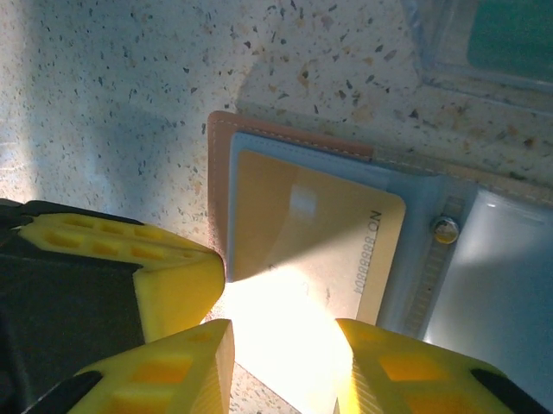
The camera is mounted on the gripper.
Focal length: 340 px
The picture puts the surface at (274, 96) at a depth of 10 cm.
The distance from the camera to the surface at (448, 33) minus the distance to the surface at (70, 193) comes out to -14 cm.
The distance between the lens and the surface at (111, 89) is 16 cm.
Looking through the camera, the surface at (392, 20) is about 8 cm away.
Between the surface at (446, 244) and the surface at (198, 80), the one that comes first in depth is the surface at (446, 244).
